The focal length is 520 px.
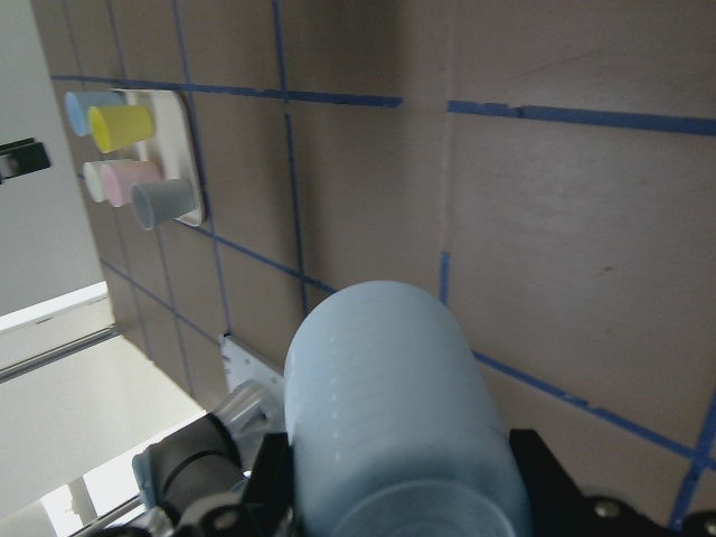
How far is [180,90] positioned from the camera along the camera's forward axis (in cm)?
80.1

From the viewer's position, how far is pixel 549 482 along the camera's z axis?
12.1 cm

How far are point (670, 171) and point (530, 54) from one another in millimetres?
132

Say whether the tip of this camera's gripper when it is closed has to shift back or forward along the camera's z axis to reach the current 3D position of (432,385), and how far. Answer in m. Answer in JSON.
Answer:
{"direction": "back", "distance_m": 0.028}

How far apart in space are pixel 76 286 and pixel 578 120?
1.610 meters

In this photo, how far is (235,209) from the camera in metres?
0.814

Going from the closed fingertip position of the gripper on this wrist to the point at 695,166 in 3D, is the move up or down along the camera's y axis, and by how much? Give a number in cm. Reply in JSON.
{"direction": "up", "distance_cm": 12.4}

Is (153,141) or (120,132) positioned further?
(153,141)

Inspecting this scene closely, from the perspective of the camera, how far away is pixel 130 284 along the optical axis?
133.6 cm

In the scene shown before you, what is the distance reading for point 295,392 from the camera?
0.495 feet

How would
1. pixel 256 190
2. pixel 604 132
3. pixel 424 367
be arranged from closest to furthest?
pixel 424 367
pixel 604 132
pixel 256 190

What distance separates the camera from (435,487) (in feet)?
0.368

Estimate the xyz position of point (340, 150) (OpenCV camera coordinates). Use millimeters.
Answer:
(-27, -130, 586)

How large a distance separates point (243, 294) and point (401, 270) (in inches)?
15.93

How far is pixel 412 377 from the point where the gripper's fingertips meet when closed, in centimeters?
4.1

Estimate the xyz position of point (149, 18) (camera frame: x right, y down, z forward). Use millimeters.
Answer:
(-335, -385, 803)

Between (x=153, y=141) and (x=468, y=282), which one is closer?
(x=468, y=282)

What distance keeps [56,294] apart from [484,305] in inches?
58.87

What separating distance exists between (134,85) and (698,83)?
882mm

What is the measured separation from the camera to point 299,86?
59.5cm

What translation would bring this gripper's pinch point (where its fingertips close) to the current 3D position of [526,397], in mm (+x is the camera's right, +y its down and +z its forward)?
(147, 69, 345)

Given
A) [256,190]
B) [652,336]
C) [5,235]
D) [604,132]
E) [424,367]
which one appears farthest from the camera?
[5,235]

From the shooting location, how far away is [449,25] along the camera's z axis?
1.411ft

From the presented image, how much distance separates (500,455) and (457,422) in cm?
1.3

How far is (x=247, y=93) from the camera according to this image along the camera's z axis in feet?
2.214

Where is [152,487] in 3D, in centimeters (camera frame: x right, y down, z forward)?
(-26.6, 27.9, 64.8)
